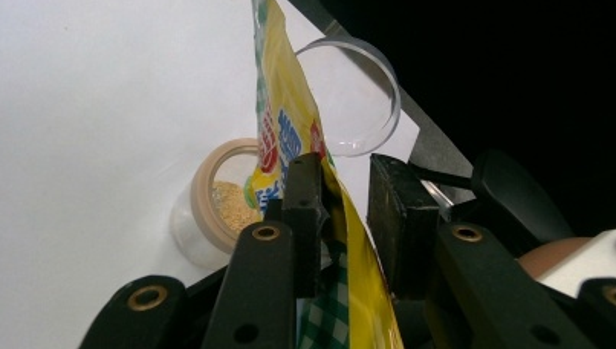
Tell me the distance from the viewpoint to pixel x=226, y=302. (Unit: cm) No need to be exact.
Roughly 6 centimeters
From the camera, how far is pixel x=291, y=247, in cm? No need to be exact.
Roughly 7 centimeters
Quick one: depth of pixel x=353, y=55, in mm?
Roughly 185 millimeters
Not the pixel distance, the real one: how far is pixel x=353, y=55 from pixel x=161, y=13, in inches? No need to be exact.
Roughly 10 inches
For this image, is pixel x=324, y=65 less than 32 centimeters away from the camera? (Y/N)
Y
